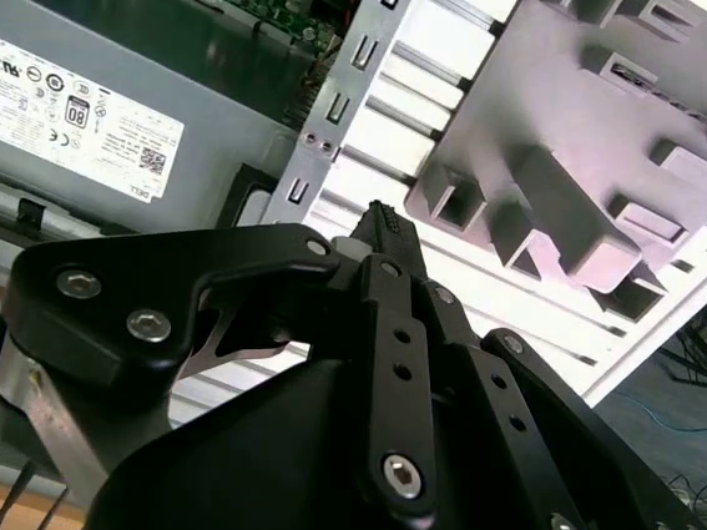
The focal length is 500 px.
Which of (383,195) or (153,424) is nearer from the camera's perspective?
(153,424)

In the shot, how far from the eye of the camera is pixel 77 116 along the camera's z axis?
0.665ft

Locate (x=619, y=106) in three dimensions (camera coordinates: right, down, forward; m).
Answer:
(0.183, -0.109, 0.338)

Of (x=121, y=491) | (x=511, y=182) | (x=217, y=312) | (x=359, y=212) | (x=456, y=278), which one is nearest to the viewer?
(x=121, y=491)

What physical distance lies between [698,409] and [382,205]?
192.1 cm

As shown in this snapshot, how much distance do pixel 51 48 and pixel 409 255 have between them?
0.163 metres

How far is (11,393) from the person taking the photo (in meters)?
0.081

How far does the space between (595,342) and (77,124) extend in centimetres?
44.2

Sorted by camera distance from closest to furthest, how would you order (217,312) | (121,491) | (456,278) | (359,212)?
(121,491) < (217,312) < (359,212) < (456,278)

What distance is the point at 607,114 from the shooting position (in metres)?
0.341

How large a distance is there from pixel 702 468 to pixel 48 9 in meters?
2.278

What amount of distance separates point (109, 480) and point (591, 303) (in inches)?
17.45

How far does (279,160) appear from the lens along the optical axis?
0.681 ft

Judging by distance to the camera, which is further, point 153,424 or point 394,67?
point 394,67

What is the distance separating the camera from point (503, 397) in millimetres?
91

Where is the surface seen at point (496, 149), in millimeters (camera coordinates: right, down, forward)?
(104, -84, 357)

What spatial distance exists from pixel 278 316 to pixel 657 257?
0.390 metres

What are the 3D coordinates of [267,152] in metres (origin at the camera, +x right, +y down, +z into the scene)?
(-0.036, -0.047, 0.207)

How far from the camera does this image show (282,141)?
0.671ft

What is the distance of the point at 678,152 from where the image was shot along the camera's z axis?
1.121ft

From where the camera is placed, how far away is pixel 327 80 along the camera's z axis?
18.0 cm

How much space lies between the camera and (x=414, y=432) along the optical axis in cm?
7.4

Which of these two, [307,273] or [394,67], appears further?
[394,67]
